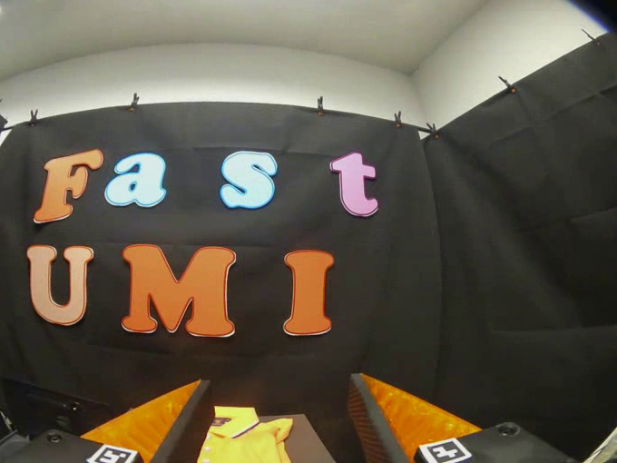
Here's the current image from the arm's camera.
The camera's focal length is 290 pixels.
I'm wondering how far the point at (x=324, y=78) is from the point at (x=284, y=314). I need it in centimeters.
approximately 172.4cm

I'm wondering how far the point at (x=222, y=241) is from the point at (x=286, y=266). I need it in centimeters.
approximately 26.3cm

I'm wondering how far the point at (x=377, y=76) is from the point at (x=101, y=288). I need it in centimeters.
approximately 233.0cm

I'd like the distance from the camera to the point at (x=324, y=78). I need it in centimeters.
approximately 174.4cm

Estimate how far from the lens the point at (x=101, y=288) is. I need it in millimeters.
approximately 872mm

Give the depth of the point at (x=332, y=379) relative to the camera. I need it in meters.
approximately 1.018m

